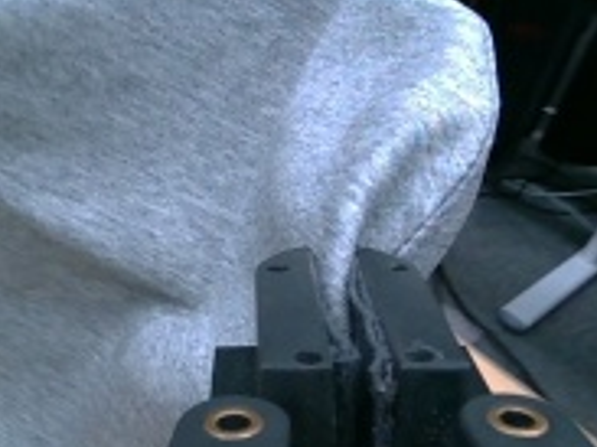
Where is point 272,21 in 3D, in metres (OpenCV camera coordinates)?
(-0.006, -0.047, 0.167)

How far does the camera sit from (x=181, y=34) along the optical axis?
169mm

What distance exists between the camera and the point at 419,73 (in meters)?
0.143

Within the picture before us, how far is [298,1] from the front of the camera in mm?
167

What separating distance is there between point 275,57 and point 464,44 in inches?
1.67

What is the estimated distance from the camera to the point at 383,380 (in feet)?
0.263

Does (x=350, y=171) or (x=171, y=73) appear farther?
(x=171, y=73)

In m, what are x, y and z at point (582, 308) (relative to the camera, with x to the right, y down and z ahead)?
(0.641, 0.194, 1.625)

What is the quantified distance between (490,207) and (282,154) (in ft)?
5.908

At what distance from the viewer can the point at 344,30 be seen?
16.3 centimetres

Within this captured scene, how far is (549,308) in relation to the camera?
1.568m

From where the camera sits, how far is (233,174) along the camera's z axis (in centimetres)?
16.1

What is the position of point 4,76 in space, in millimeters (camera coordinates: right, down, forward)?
(-69, -34, 165)

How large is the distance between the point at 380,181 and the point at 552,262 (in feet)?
5.656

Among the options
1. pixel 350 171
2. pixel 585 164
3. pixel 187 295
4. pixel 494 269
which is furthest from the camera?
pixel 585 164

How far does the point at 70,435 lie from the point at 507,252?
5.438 feet

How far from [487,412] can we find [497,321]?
1.532 meters

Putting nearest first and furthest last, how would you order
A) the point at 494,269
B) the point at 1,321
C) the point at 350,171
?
the point at 350,171, the point at 1,321, the point at 494,269

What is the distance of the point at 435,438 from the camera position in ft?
0.254

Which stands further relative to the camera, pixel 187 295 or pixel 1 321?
pixel 1 321

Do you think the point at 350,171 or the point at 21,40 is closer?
the point at 350,171

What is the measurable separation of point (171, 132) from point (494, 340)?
141.3cm

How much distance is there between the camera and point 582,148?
2.076 meters
